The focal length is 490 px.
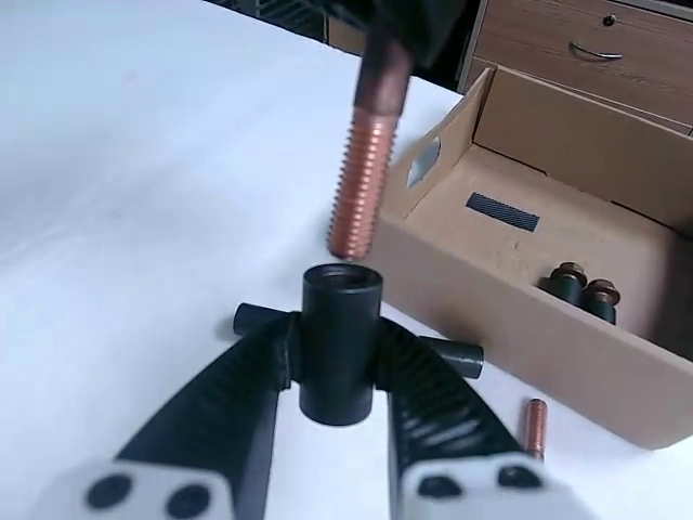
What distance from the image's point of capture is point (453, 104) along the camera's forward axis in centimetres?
43.8

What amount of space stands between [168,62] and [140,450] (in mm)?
451

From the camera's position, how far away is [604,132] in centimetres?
33.4

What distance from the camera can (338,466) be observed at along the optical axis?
0.23 m

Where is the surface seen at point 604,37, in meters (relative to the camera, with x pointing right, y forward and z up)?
(0.487, 0.959, 0.436)

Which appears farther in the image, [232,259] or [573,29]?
[573,29]

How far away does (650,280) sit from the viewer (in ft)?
1.03

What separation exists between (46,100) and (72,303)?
0.22 meters

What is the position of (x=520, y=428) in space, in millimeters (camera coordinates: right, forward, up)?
(82, 245, -84)

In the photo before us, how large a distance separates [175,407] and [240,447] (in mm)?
18

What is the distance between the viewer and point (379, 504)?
21.7 cm

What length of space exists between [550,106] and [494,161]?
0.191ft

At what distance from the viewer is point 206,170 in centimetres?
35.8

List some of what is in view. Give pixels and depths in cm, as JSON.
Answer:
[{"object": "upright sleeve", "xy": [339, 325], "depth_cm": 12.4}]

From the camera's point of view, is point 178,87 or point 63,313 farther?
point 178,87

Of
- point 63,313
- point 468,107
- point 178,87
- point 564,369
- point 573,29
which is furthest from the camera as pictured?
point 573,29

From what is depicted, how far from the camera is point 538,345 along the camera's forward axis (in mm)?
238

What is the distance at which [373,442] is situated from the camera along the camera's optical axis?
23.5cm
